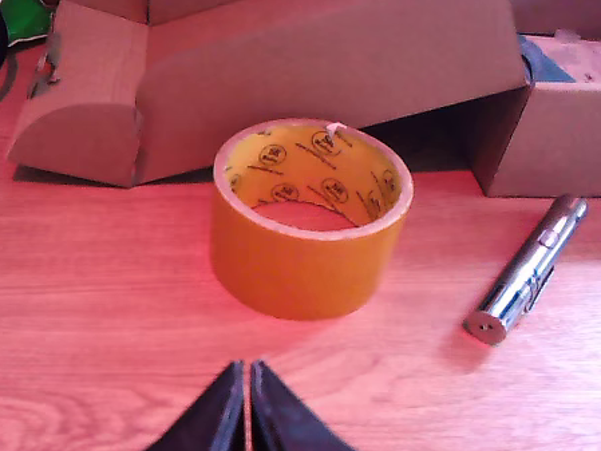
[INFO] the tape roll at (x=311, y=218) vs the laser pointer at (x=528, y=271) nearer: the laser pointer
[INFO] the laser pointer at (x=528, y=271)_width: 1.6 centimeters
